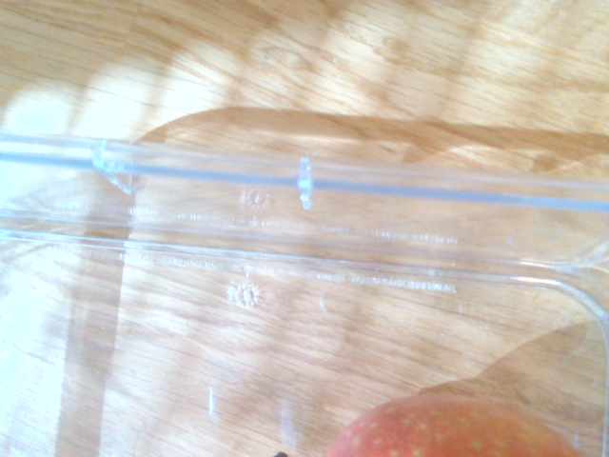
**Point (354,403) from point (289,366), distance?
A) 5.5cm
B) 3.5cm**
B

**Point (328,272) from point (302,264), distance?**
1.3cm

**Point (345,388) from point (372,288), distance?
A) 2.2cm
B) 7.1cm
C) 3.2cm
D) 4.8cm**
D

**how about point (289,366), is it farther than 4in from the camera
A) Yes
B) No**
A

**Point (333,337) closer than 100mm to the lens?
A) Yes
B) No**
B

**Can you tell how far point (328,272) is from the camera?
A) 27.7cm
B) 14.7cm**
A

